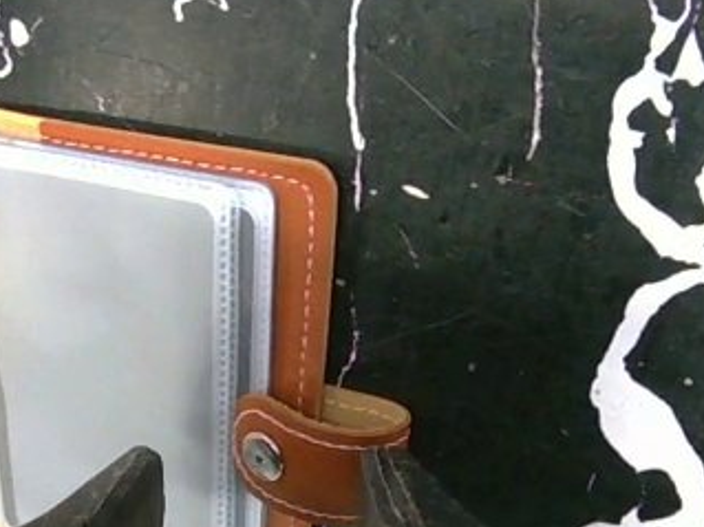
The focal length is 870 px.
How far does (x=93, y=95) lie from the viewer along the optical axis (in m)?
0.159

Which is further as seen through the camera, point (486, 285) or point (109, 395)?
point (109, 395)

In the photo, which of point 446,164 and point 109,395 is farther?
point 109,395

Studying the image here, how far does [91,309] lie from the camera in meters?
0.160

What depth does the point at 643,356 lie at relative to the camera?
0.452 ft

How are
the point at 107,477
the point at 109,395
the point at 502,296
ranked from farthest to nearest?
the point at 109,395, the point at 502,296, the point at 107,477

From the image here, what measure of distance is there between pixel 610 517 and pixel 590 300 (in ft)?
0.130

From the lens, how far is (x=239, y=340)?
15.3 cm

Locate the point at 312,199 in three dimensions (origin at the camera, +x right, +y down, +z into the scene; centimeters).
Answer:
(-0.7, -1.0, 14.6)

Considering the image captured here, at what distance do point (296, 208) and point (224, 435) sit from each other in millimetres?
46

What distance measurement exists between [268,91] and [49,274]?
0.054 metres

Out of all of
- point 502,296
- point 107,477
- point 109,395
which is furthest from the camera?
point 109,395

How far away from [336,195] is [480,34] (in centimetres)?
3.3

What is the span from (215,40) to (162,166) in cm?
2.3

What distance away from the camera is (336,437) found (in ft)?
0.486

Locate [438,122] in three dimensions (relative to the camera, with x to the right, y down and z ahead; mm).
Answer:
(13, -22, 139)

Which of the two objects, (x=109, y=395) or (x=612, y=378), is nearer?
(x=612, y=378)

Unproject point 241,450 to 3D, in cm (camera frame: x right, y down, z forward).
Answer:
(-2.0, 3.4, 15.7)

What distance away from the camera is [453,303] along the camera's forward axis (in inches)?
5.77

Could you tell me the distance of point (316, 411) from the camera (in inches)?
6.10

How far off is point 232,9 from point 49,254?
0.182 feet

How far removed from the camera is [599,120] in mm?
130

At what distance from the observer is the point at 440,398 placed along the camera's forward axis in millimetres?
153
